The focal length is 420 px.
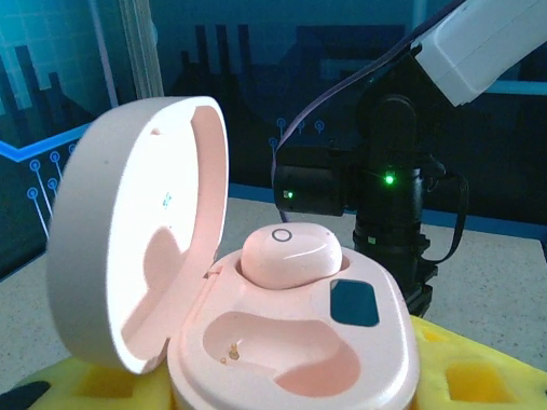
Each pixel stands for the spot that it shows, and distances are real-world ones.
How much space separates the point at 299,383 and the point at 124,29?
32.81 inches

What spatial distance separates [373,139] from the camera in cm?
30.5

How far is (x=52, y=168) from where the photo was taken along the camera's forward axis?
0.68 meters

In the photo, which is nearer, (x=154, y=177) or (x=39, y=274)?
(x=154, y=177)

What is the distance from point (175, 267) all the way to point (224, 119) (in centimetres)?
74.0

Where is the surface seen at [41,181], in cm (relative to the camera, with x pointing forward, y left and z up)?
(66.6, 36.3, 3.7)

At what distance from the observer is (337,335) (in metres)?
0.07

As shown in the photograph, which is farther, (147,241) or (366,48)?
(366,48)

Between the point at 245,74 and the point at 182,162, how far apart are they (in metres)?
0.70

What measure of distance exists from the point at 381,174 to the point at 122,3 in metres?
0.64

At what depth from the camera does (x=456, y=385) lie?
0.07 metres

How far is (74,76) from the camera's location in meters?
0.69

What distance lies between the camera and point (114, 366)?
5.7cm

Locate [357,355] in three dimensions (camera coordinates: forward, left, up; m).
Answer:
(0.061, -0.012, -0.022)

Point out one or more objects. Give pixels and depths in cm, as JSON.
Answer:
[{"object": "glossy pink oval case", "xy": [300, 372], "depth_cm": 6.5}]

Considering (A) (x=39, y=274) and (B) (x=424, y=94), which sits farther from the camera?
(A) (x=39, y=274)

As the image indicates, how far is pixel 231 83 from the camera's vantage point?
767mm

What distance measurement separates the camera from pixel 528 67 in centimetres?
56.5
